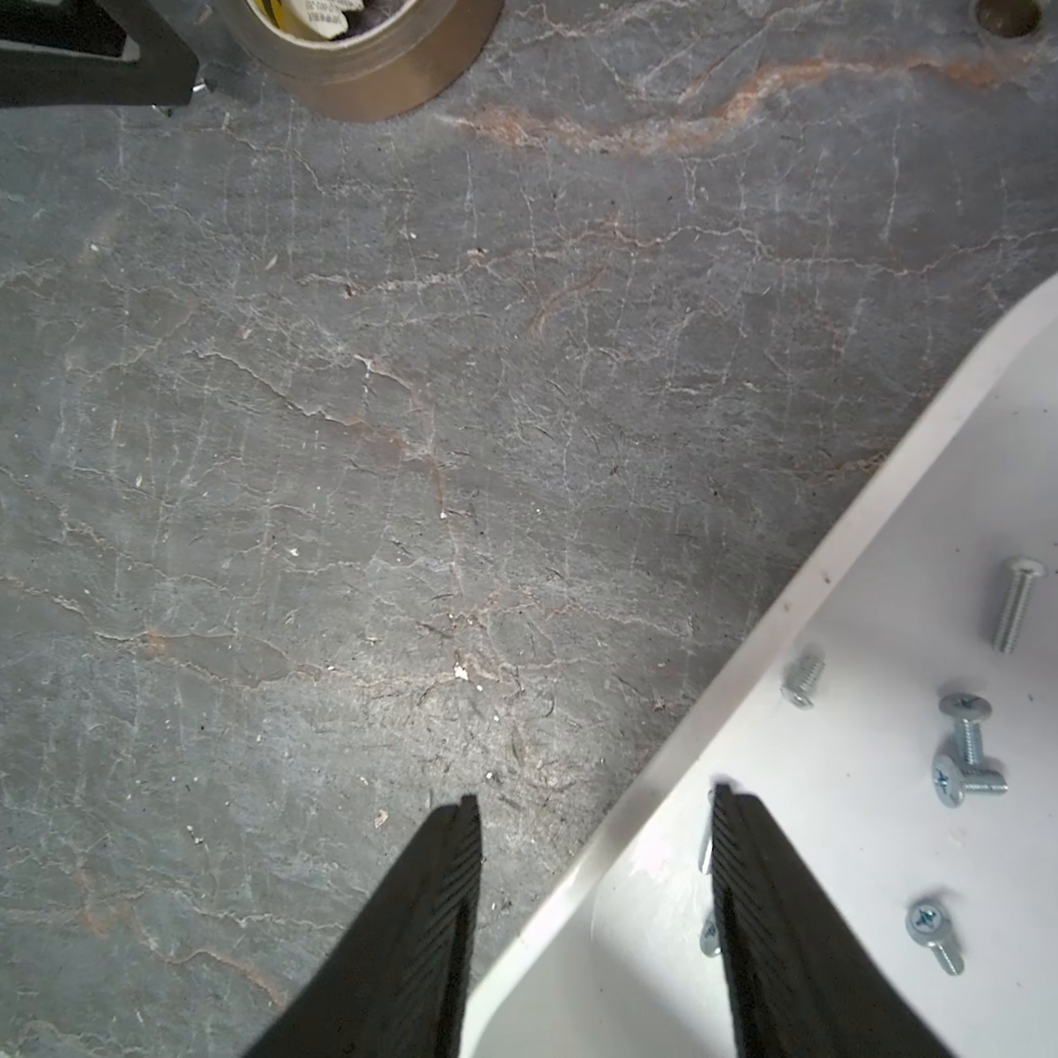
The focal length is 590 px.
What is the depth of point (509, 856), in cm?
18.7
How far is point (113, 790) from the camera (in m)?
0.219
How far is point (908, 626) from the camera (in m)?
0.161
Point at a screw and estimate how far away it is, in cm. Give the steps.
Pixel: (1023, 567)
Edge pixels: (992, 645), (1029, 558)
Span in pixels = √((1029 - 992)² + (645 - 558)²) = 95 px
Real span ≈ 2.3 cm
Depth = focal length · real span / span in pixels = 590 · 2.3 / 95 = 14.3 cm
